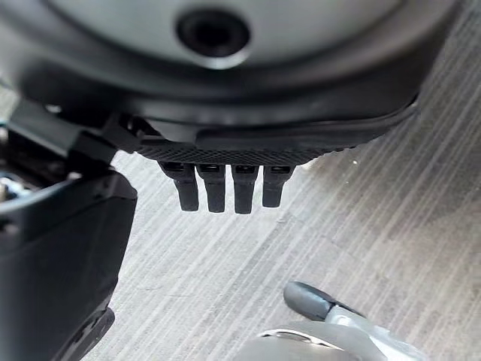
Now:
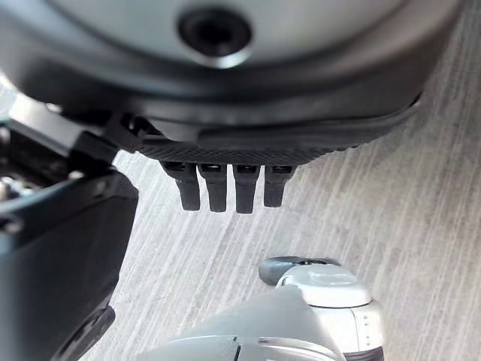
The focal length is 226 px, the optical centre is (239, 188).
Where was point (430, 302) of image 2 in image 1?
out of view
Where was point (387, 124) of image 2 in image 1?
on the gripper
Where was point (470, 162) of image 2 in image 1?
out of view
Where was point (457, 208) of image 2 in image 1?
out of view
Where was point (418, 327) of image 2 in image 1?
out of view
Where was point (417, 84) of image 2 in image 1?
on the gripper
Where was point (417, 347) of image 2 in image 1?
out of view
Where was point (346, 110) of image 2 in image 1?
on the gripper
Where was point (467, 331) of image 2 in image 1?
out of view
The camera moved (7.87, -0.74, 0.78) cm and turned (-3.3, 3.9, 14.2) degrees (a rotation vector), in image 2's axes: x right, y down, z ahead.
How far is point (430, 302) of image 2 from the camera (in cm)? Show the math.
Match in image 1: out of view, so can't triangulate
Depth by eye ≈ 45.7 cm
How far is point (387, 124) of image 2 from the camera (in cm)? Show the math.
Match in image 1: it moves with the camera, so can't triangulate
Depth by eye ≈ 6.9 cm
